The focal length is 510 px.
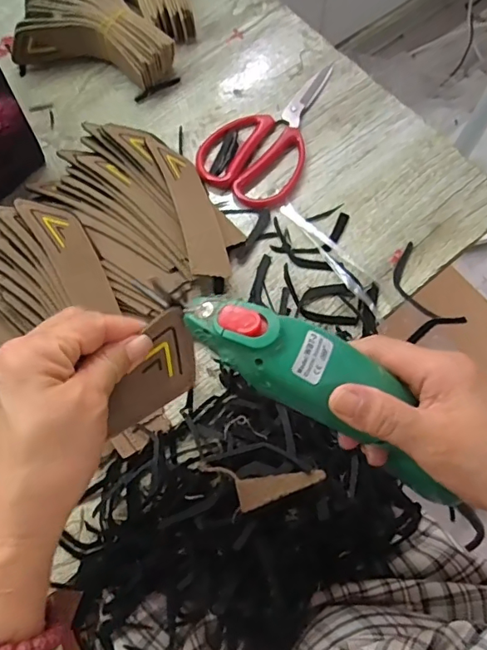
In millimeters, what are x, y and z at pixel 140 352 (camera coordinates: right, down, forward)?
(-56, 15, 274)

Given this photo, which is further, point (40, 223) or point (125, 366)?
point (40, 223)

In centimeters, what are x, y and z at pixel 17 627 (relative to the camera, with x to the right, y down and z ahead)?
(-9.4, 12.6, 21.1)

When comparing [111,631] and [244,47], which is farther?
[244,47]

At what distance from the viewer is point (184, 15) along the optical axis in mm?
536

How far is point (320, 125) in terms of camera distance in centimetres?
51.4

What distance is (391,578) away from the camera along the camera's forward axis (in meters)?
0.374

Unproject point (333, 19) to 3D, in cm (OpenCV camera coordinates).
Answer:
(20.5, -69.5, 115.9)

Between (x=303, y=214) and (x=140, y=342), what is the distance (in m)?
0.255

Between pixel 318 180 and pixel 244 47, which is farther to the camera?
pixel 244 47

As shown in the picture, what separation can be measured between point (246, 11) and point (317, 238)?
1.015ft

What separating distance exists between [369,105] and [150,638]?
20.33 inches

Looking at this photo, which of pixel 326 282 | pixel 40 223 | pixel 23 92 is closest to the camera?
pixel 40 223

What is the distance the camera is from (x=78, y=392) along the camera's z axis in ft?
0.760

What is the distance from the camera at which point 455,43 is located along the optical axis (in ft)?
4.268

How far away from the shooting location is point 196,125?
0.516m

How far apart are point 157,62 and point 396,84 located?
2.679 ft

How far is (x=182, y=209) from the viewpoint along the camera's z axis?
43.8cm

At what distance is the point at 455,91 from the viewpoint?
4.237ft

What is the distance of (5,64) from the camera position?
556 millimetres

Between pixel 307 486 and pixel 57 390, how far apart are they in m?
0.191

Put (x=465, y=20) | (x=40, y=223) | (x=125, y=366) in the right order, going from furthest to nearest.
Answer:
(x=465, y=20)
(x=40, y=223)
(x=125, y=366)

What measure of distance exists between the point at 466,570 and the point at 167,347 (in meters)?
0.290
